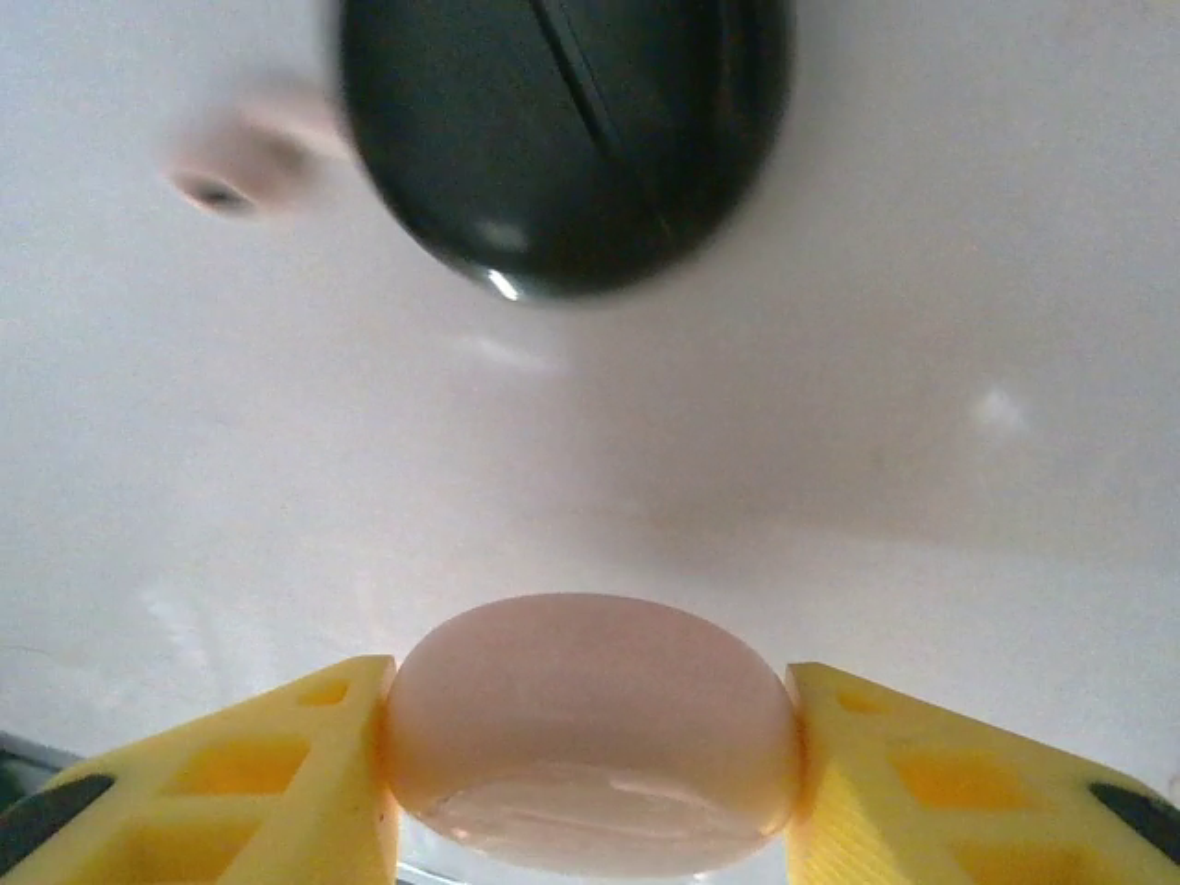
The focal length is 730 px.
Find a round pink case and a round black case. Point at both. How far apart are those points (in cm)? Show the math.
Round pink case: pixel (594, 740), depth: about 6.8 cm
Round black case: pixel (563, 139), depth: about 7.0 cm
Offset across the image: about 5.7 cm
Depth offset = 7.0 - 6.8 = 0.2 cm
Distance = sqrt(offset across the image^2 + depth offset^2) = sqrt(5.7^2 + 0.2^2) = 5.7 cm
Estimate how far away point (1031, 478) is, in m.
0.097
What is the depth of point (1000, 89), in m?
0.075
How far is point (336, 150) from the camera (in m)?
0.100
